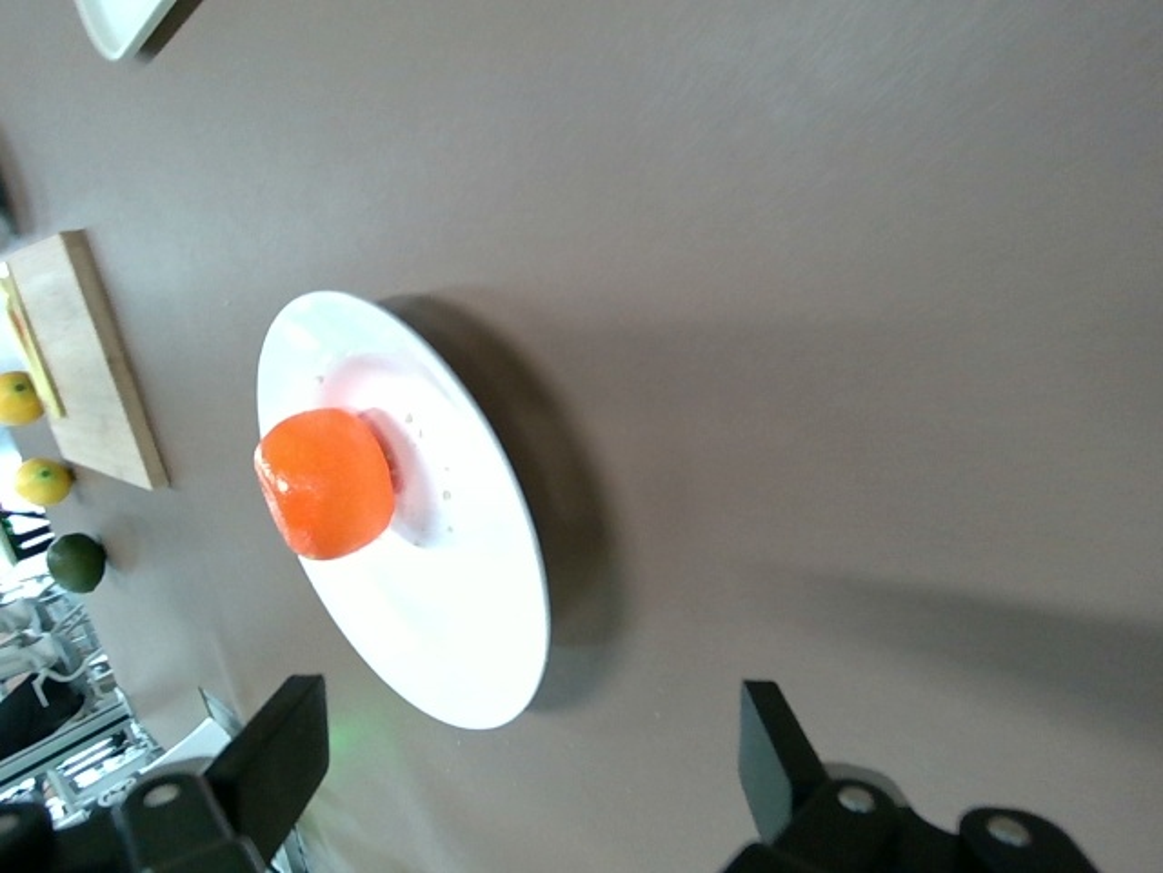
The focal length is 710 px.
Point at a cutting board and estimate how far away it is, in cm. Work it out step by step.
Position in the image: (102, 431)
Endpoints: (40, 242), (117, 477)
Apparent span = √((117 - 40)² + (477 - 242)²) = 247 px
Real span ≈ 22.9 cm
Distance = focal length · real span / apparent span = 710 · 22.9 / 247 = 65.8 cm
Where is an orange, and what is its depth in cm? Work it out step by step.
Position in the image: (320, 464)
Endpoints: (304, 413), (350, 551)
Apparent span = √((350 - 304)² + (551 - 413)²) = 145 px
Real span ≈ 6.8 cm
Distance = focal length · real span / apparent span = 710 · 6.8 / 145 = 33.3 cm
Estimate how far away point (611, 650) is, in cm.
29.5
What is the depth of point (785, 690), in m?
0.239
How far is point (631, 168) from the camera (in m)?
0.217
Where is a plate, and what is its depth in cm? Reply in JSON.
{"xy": [442, 604], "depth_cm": 35.1}
